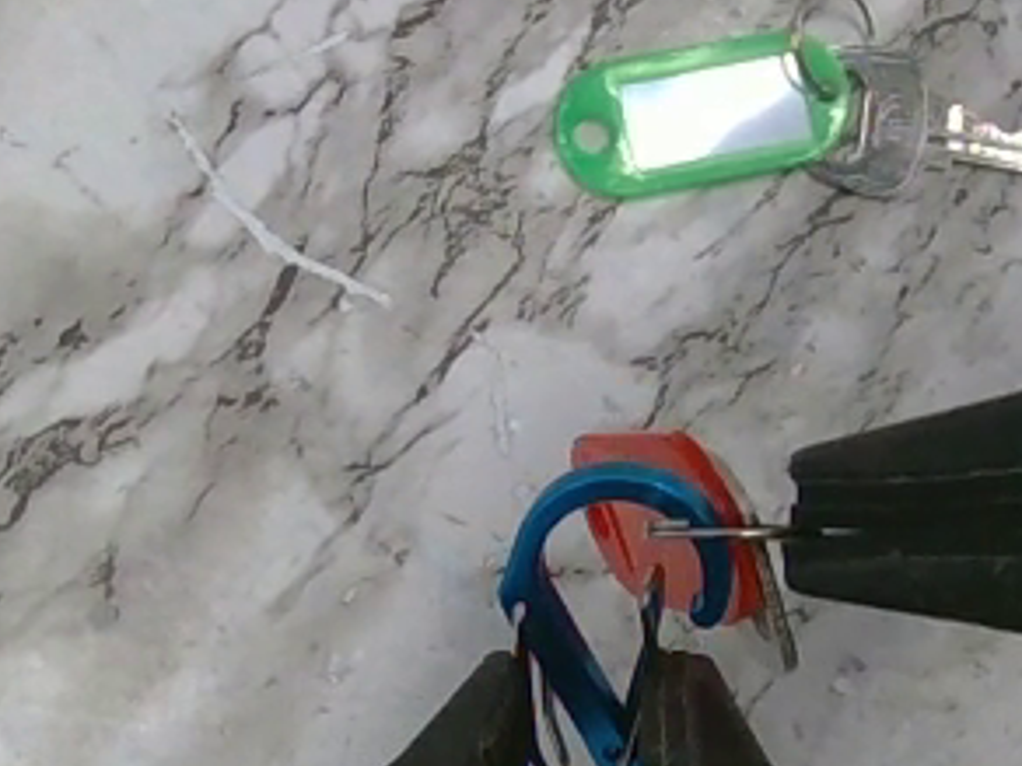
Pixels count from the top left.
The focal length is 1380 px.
If y coordinates were measured upward from the bottom edge of the photo, which of the green tag seen at (757, 103) or the red tag seen at (631, 550) would have the larger y?
the green tag

If this image were displayed mirrored, would the green tag seen at (757, 103) show up on the left or right half?
left

A scan reads the image's pixels row by row starting from the top. Which does it reach first, the green tag seen at (757, 103) or the red tag seen at (631, 550)?
the green tag

Towing the green tag seen at (757, 103) and the red tag seen at (631, 550) away from the lens together, is the green tag seen at (757, 103) the trailing one?
no

